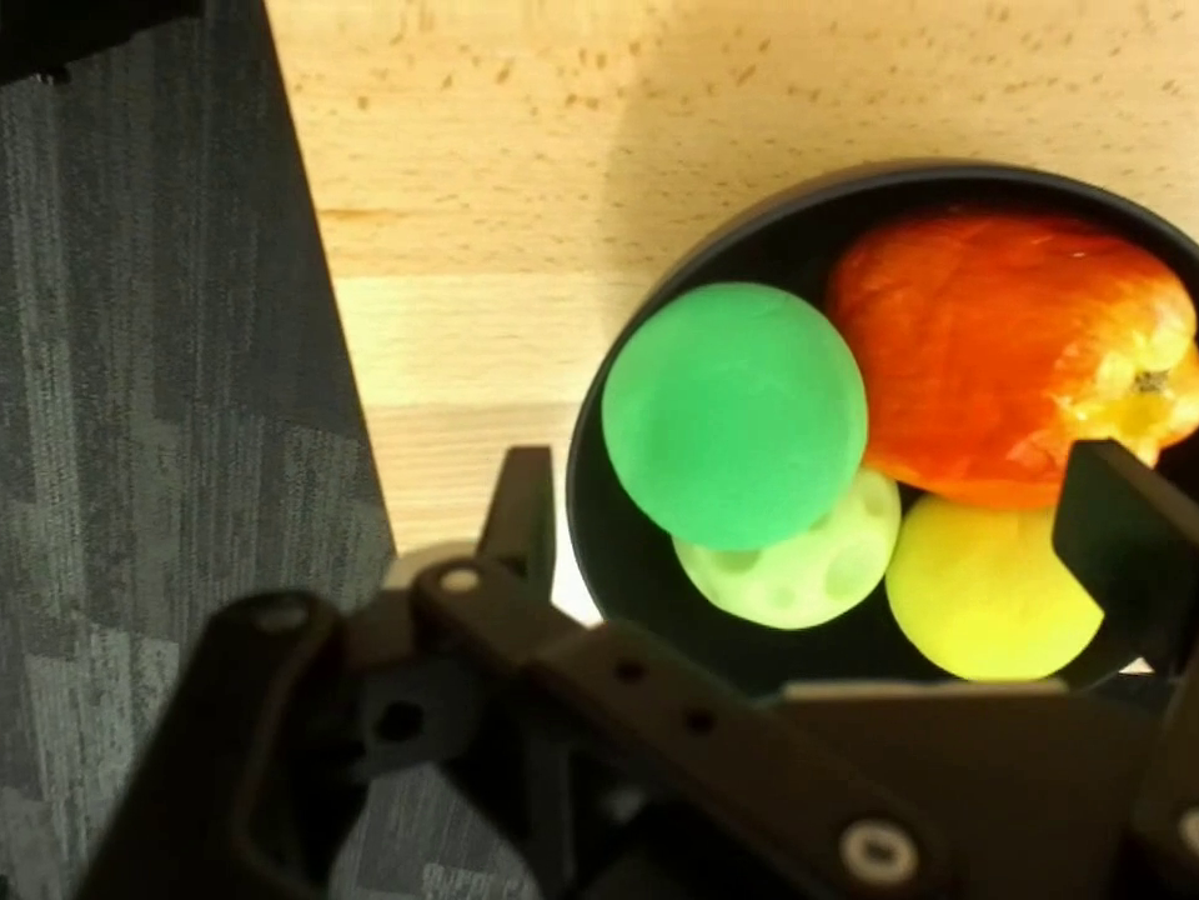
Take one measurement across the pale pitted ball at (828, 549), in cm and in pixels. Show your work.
True span: about 5.4 cm
Edge pixels: (705, 597), (899, 523)
Apparent span = sqrt((899 - 705)^2 + (597 - 523)^2) = 208 px
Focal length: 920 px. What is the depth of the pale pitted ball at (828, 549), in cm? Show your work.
Distance = focal length * true span / apparent span = 920 * 5.4 / 208 = 23.9 cm
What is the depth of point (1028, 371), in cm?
18.6
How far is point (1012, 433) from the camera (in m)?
0.191
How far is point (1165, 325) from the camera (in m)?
0.183
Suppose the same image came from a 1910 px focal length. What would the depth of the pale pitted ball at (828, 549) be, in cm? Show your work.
Distance = focal length * true span / apparent span = 1910 * 5.4 / 208 = 49.6 cm
